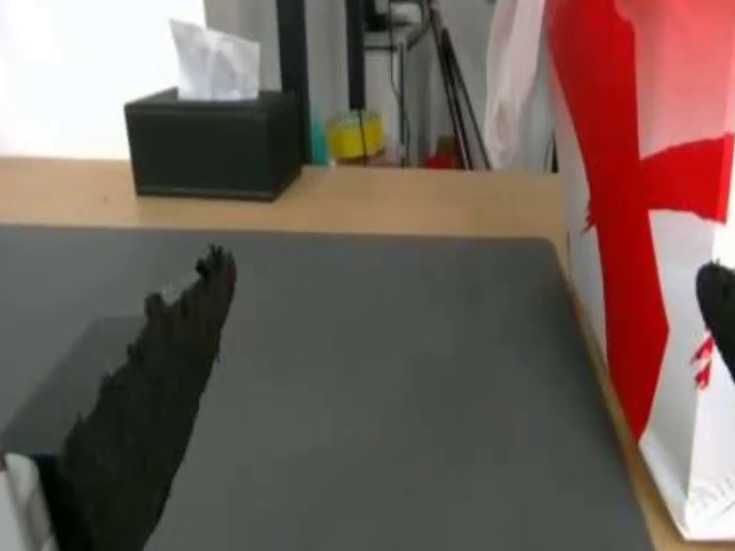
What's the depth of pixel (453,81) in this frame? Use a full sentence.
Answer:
The camera is separated from pixel (453,81) by 275.9 cm.
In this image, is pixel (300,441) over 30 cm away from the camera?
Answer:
yep
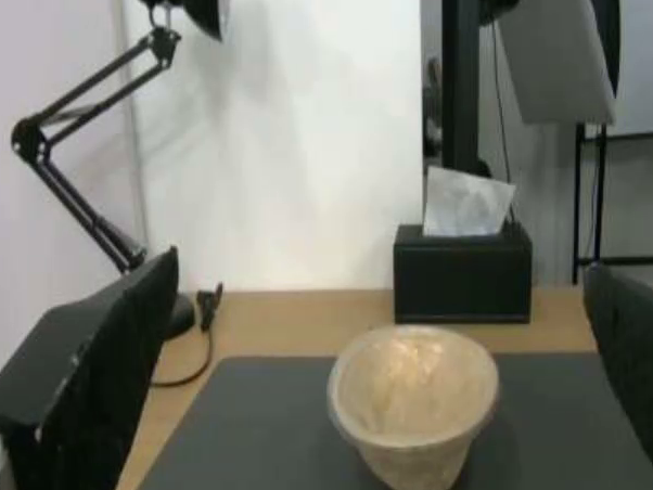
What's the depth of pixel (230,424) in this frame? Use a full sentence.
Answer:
The camera is separated from pixel (230,424) by 57.5 cm.
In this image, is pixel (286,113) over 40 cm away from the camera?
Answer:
yep
